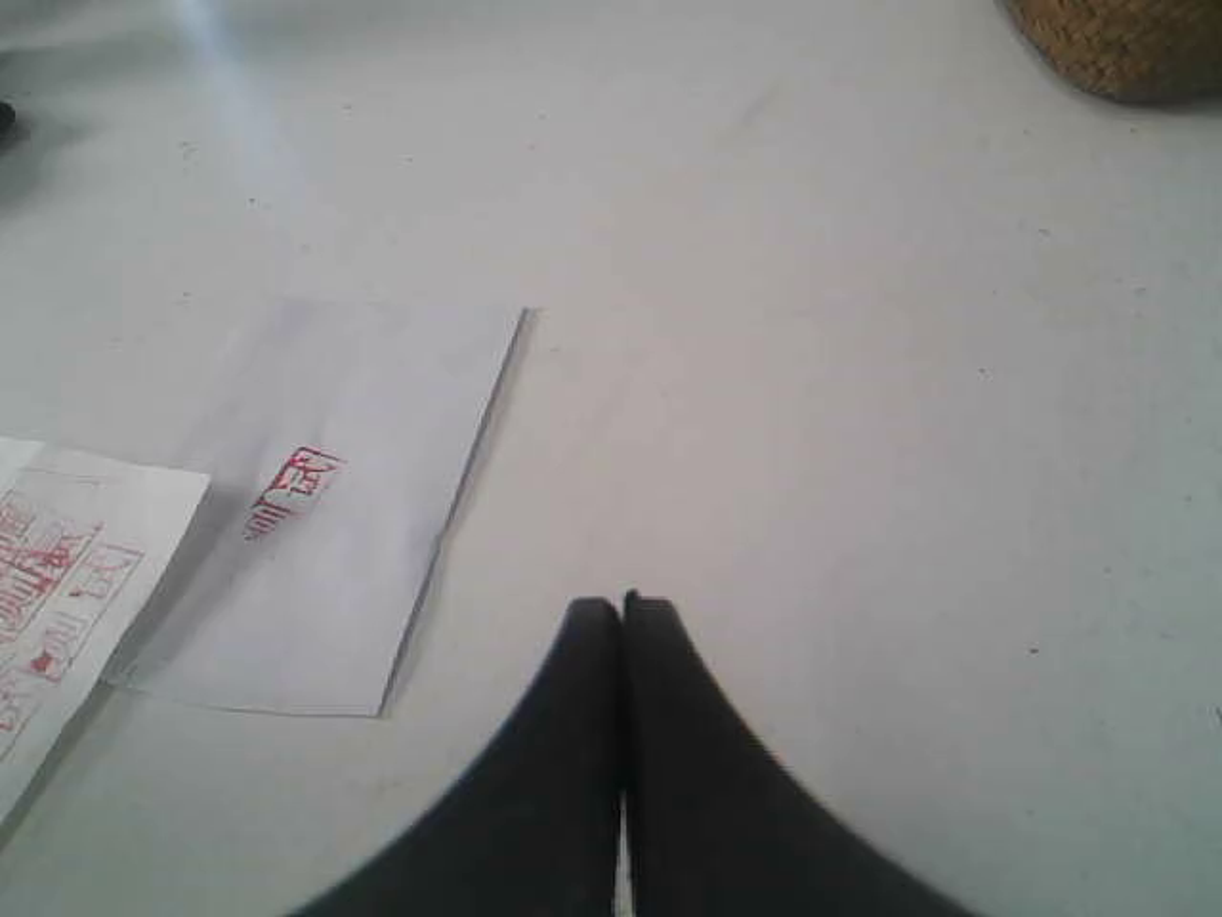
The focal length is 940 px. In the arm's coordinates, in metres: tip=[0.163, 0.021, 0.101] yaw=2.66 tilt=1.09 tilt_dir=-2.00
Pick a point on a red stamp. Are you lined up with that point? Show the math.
Red stamp: at (308, 470)
Spot straight below the gripper: (660, 897)
Error right in the image ≈ -0.104 m
Error up in the image ≈ 0.123 m
Image right, in the arm's axes = (cos(yaw), sin(yaw)) = (cos(2.66), sin(2.66)) = (-0.886, 0.463)
Image up, in the arm's axes = (-sin(yaw), cos(yaw)) = (-0.463, -0.886)
Move = error right · image right + error up · image up = -0.104 · (-0.886, 0.463) + 0.123 · (-0.463, -0.886) = (0.035, -0.157) m
New position = tip + move = (0.163, 0.021) + (0.035, -0.157) = (0.198, -0.136) m
Length of the move = √(0.035² + (-0.157)²) = 0.161 m
Lined up (within 0.02 m)? 0.161 ≥ 0.02, so no
